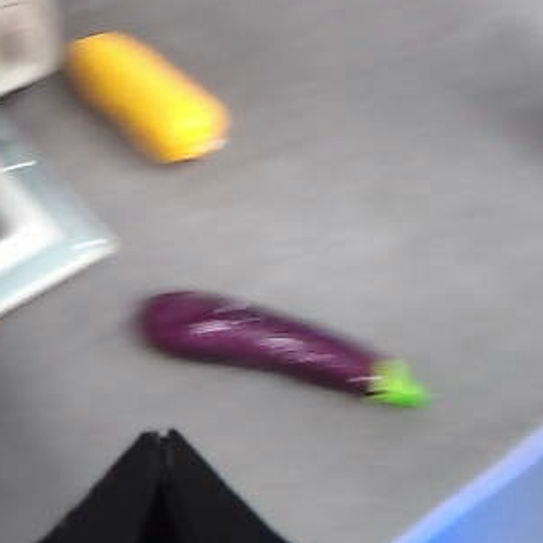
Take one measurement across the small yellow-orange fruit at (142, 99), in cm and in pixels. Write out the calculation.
True size ≈ 6.0 cm
Opposite edges: (119, 129), (170, 63)
Size in pixels = √((170 − 119)² + (129 − 63)²) = 83 px
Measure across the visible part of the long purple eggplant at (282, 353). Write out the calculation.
True size ≈ 3.5 cm
Opposite edges: (278, 374), (290, 317)
Size in pixels = √((290 − 278)² + (374 − 317)²) = 58 px
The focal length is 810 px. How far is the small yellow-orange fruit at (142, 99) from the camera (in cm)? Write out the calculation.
Distance = focal length × true size ÷ size in pixels = 810 × 6.0 ÷ 83 = 58.6 cm
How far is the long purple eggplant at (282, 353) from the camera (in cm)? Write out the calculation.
Distance = focal length × true size ÷ size in pixels = 810 × 3.5 ÷ 58 = 48.9 cm
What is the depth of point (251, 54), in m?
0.634
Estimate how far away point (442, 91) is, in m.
0.621
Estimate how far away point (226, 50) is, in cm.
63.3
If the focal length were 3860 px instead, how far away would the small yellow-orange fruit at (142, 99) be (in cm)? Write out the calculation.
Distance = focal length × true size ÷ size in pixels = 3860 × 6.0 ÷ 83 = 279.0 cm
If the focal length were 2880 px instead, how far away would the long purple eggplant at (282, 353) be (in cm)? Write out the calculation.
Distance = focal length × true size ÷ size in pixels = 2880 × 3.5 ÷ 58 = 173.8 cm
